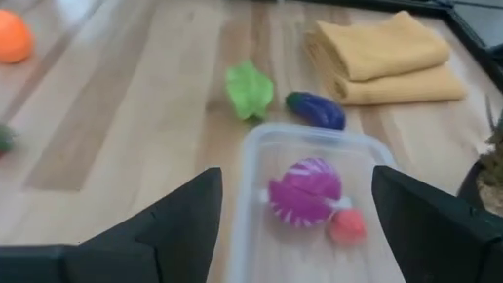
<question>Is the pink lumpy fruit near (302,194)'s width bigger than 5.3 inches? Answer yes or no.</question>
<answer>No</answer>
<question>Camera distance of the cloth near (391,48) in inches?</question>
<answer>16 inches</answer>
